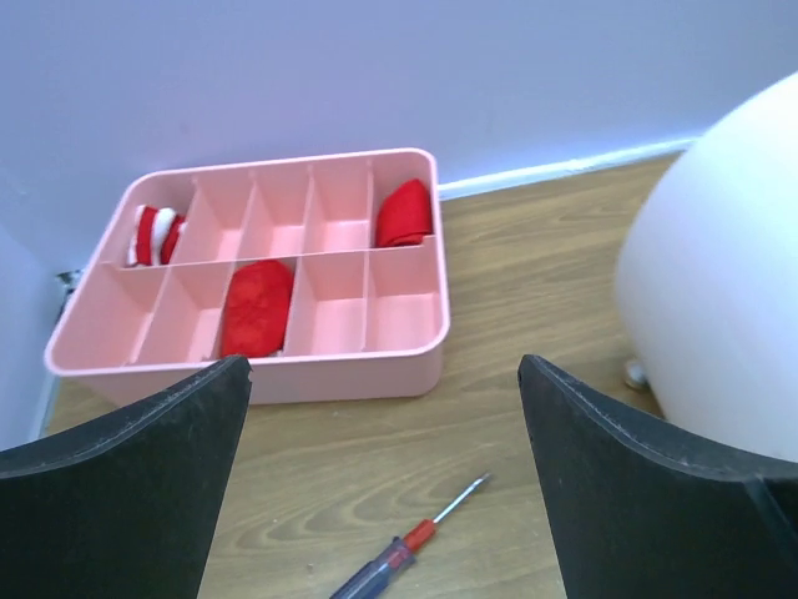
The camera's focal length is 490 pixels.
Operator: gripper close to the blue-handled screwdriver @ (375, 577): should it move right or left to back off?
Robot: Right.
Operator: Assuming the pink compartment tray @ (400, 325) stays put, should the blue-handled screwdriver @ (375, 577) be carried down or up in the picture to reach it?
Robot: Up.
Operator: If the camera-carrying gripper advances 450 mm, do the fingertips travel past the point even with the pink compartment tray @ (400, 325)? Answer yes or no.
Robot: Yes.
